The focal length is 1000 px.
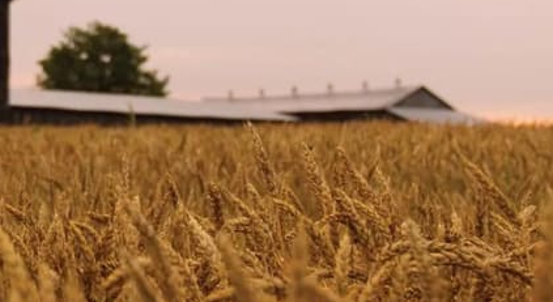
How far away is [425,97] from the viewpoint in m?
69.4

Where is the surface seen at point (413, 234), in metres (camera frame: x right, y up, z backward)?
(0.13, -0.08, -0.97)

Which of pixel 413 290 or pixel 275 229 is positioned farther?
pixel 275 229

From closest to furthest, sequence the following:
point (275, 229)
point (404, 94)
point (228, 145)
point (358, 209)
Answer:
point (358, 209) → point (275, 229) → point (228, 145) → point (404, 94)

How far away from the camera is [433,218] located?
108 inches

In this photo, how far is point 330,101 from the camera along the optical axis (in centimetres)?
6834

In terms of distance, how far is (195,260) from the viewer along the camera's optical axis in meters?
1.61

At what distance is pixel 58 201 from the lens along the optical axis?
7.66ft

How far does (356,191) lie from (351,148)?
3.39 meters

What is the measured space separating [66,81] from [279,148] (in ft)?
203

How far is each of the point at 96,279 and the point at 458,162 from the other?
2.88 m

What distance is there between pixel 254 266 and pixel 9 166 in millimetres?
3037

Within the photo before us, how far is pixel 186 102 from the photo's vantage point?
4964cm

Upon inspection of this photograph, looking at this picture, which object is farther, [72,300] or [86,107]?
[86,107]

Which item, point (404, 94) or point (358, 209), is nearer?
point (358, 209)

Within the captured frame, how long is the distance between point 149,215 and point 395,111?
5888 cm

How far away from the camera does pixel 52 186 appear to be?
3.42 meters

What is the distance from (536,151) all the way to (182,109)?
4030cm

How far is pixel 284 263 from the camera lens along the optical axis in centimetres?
168

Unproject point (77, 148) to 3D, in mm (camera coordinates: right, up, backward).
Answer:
(-1046, 13, -5218)

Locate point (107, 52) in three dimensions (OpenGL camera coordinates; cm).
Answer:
(-1116, 649, -6569)

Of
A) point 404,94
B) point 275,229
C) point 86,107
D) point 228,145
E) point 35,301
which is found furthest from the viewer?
point 404,94

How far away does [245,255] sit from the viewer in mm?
1644
